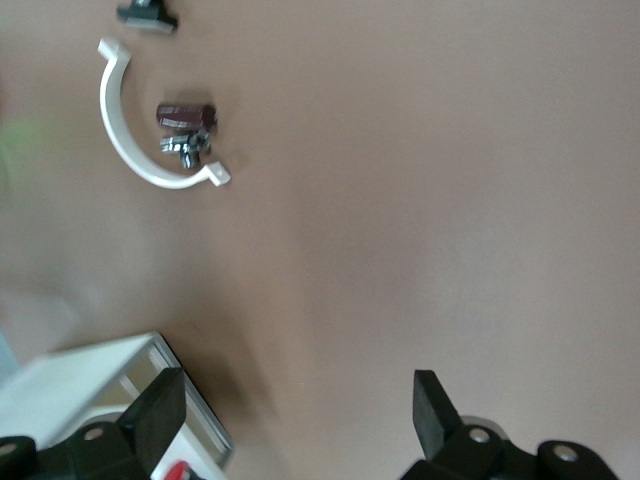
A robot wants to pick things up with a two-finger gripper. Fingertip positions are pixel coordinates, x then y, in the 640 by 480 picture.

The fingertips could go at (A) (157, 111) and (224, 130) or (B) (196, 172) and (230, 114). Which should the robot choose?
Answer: A

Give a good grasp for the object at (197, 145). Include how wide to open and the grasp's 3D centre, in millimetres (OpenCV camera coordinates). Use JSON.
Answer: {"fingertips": [[181, 164], [197, 95]], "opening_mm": 89, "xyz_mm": [-156, -130, 448]}

